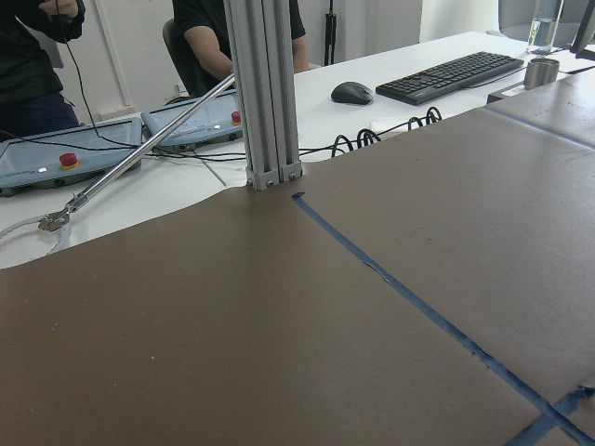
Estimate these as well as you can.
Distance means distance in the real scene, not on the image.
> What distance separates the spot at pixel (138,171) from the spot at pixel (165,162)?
5.8 centimeters
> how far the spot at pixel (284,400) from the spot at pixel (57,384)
18.1 centimeters
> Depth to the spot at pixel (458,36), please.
152.3 centimeters
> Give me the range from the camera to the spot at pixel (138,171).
84.6 centimeters
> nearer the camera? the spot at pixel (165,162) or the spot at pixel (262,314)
The spot at pixel (262,314)
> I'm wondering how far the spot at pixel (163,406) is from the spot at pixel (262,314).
10.9 centimeters
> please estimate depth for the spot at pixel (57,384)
33.8 centimeters
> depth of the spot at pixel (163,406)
31.5 centimeters
